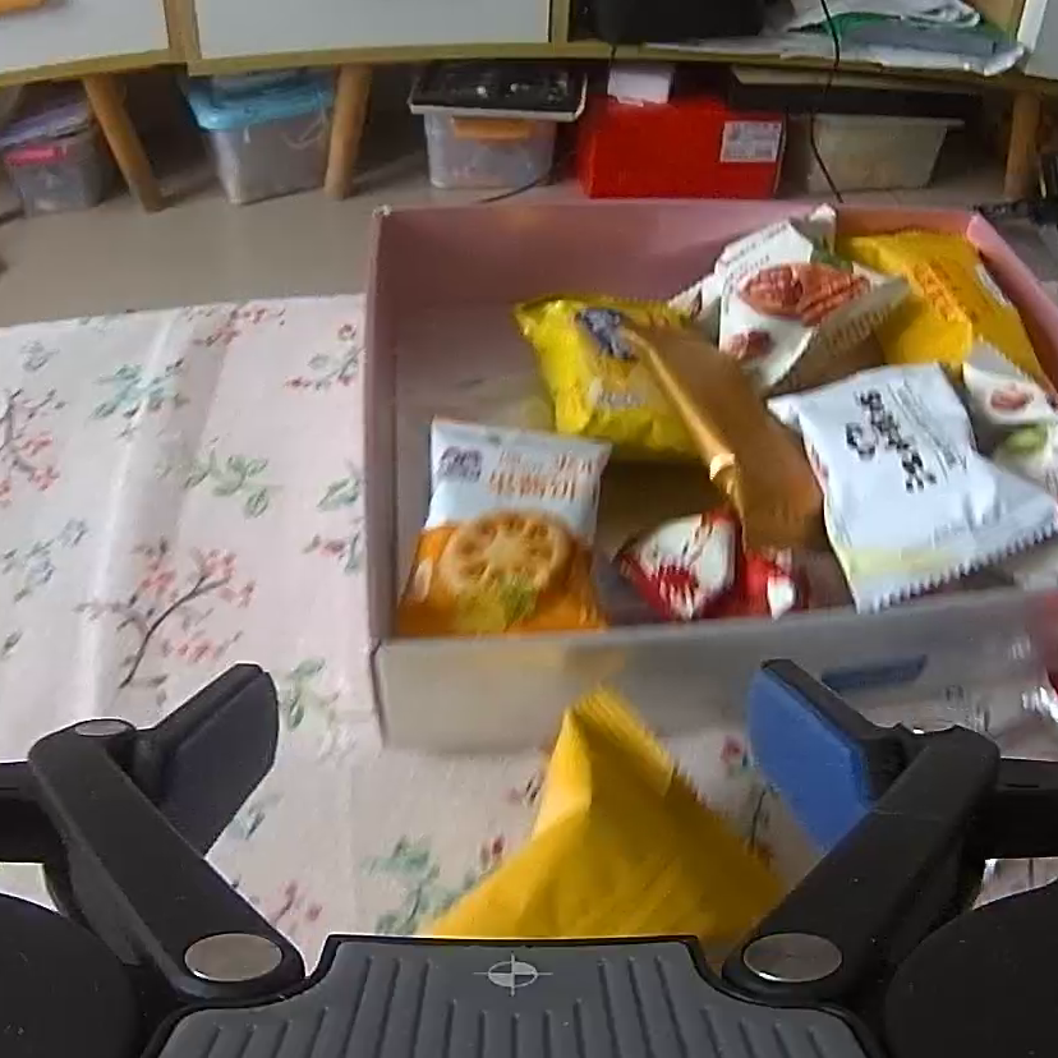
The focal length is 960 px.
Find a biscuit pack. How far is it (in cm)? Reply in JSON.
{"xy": [504, 538], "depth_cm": 23.1}
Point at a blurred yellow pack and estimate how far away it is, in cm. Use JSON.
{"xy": [619, 845], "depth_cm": 17.6}
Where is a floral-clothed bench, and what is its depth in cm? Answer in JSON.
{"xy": [5, 487], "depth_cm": 29.7}
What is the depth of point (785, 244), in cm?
30.7
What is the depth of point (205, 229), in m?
1.015
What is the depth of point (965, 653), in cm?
23.0
